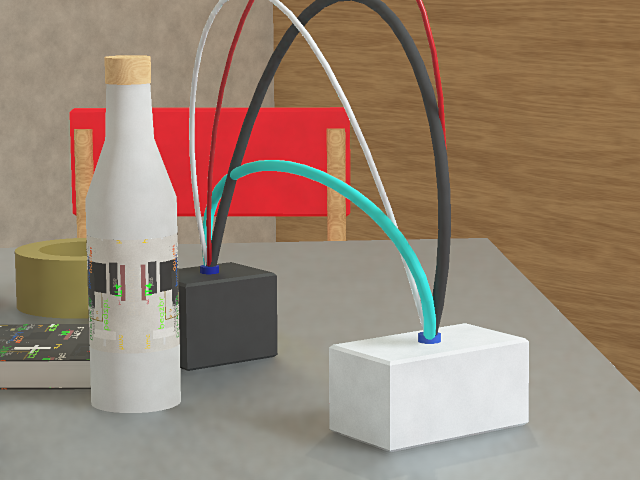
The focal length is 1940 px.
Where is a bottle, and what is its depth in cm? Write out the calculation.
Pixel: (132, 254)
Endpoints: (127, 55), (136, 412)
Apparent size = √((136 - 127)² + (412 - 55)²) = 357 px
Physical size ≈ 23.3 cm
Depth = focal length × physical size / apparent size = 1940 × 23.3 / 357 = 126.6 cm
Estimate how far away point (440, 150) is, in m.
1.167
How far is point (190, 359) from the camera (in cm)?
138.5
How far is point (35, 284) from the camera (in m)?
1.584
